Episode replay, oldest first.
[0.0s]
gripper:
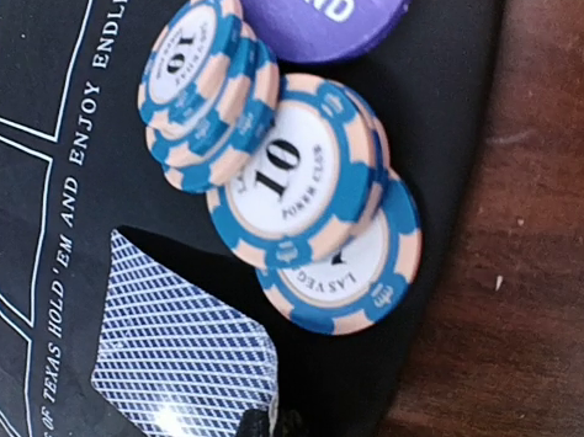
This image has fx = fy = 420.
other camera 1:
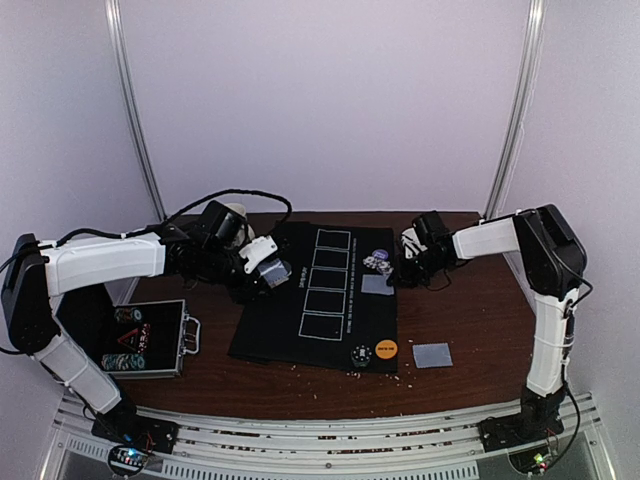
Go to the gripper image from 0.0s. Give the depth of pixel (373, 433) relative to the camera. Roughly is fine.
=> 9 centimeters
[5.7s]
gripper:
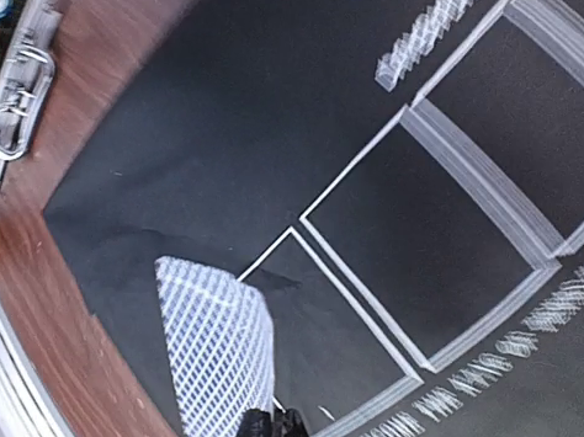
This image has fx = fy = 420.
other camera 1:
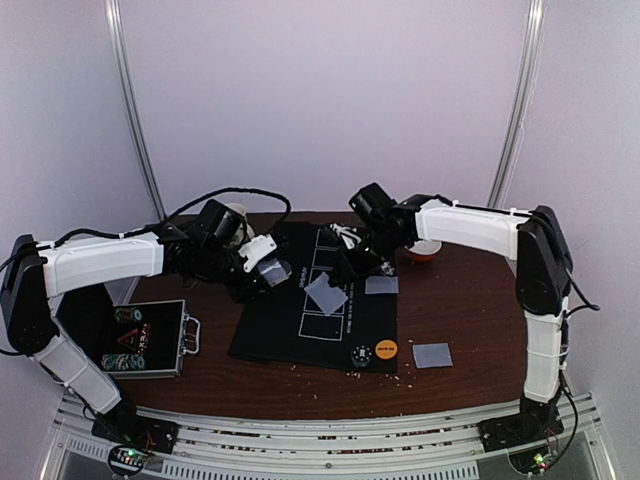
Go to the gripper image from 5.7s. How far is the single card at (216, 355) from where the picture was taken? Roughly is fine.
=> 11 centimeters
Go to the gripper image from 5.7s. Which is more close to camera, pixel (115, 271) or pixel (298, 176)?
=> Pixel (298, 176)
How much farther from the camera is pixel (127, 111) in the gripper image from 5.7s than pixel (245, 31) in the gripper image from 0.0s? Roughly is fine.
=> 17 centimeters
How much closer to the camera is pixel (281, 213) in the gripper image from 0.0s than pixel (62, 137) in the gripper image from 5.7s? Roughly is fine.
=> 22 centimeters
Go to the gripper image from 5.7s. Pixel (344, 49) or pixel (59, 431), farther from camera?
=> Pixel (59, 431)
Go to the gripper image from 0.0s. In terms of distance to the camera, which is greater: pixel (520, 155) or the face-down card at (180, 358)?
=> The face-down card at (180, 358)
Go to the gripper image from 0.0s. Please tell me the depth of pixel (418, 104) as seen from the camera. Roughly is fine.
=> 8 centimeters
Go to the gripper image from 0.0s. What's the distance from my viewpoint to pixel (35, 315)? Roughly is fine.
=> 14 centimeters
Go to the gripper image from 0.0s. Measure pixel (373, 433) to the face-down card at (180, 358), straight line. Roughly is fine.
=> 5 centimeters
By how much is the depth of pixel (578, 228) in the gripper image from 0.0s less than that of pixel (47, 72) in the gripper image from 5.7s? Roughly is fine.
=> 23 centimeters
